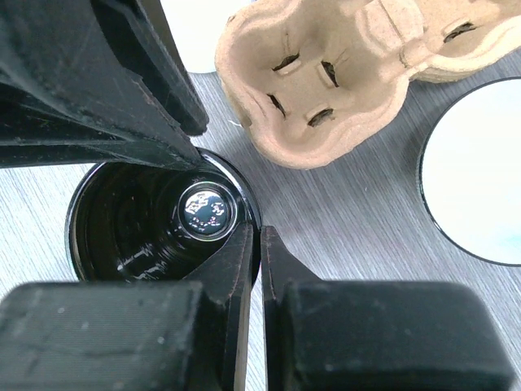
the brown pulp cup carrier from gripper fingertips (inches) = 5.5
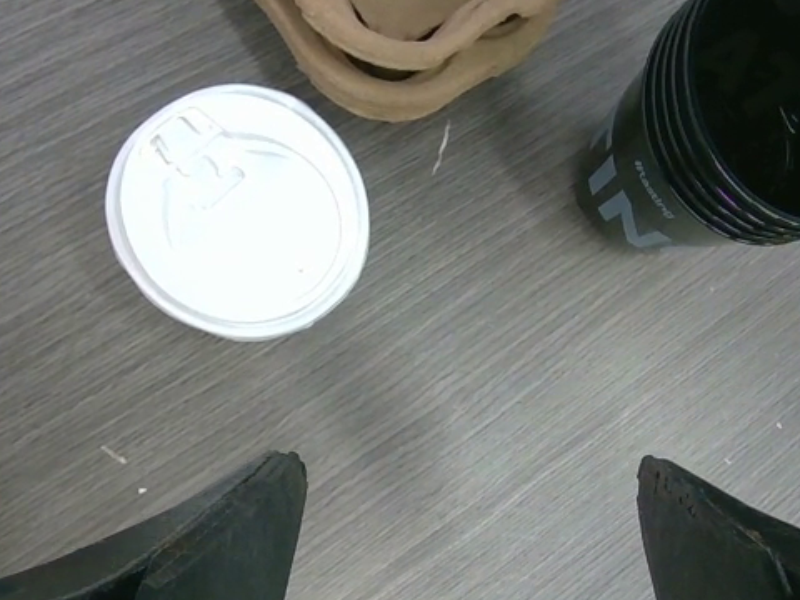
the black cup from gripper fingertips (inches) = 7.5
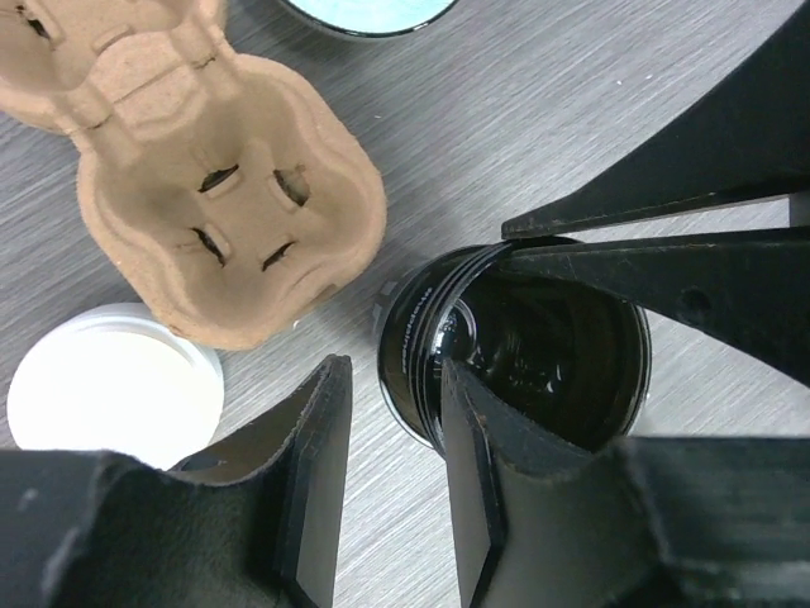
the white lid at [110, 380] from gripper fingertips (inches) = 6.2
